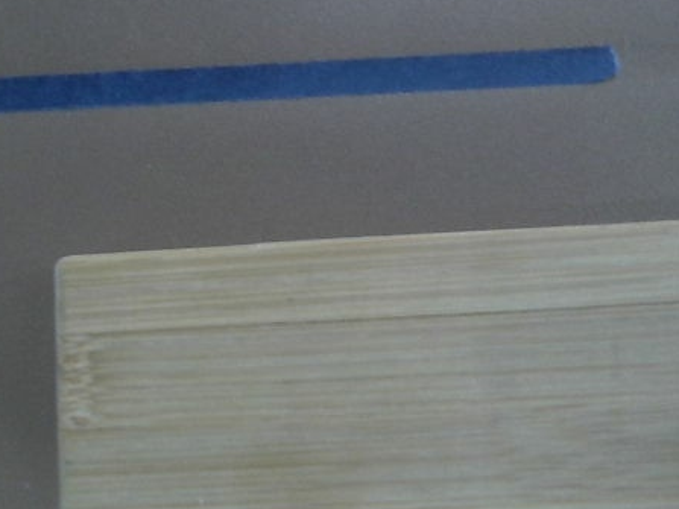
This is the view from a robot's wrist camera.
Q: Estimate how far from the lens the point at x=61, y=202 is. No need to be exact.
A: ~7 inches
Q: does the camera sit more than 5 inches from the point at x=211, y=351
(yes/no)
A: Yes
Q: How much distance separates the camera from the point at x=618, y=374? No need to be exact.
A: ~7 inches
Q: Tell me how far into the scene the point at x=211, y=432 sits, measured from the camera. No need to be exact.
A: ~7 inches
